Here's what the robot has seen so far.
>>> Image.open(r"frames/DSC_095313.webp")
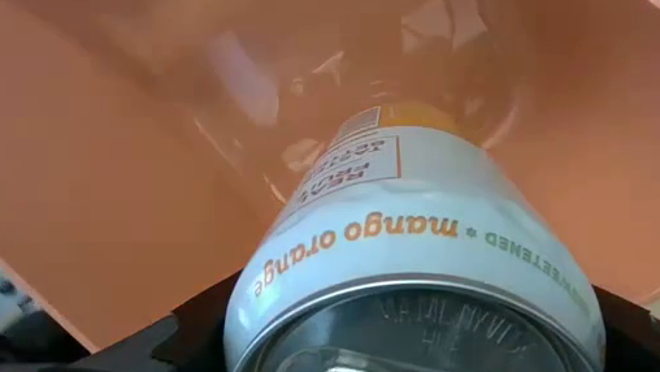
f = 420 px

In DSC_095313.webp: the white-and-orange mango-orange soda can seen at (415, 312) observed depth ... 0.059 meters
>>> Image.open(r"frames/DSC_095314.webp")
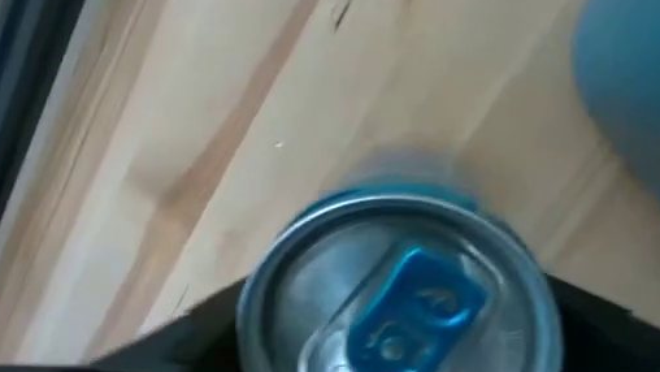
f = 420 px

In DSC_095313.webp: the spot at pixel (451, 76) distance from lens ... 0.195 meters
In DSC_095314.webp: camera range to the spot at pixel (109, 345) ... 0.242 meters
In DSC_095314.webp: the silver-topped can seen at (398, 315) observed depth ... 0.065 meters
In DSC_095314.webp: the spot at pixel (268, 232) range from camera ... 0.211 meters
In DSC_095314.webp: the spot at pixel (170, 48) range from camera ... 0.205 meters
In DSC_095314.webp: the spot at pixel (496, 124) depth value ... 0.180 meters
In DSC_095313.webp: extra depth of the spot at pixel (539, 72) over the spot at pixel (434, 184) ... 0.110 meters
